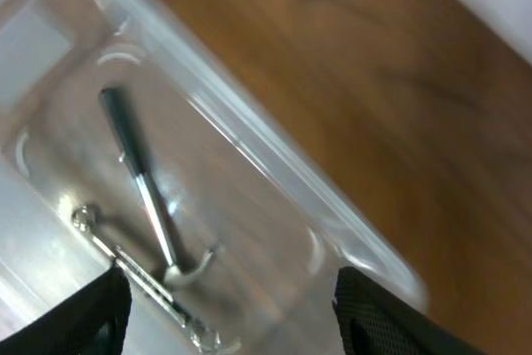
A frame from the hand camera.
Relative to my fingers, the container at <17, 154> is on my left.
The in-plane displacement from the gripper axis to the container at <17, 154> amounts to 7.6in left and 1.3in down.
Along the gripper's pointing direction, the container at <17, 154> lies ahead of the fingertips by 7.8in.
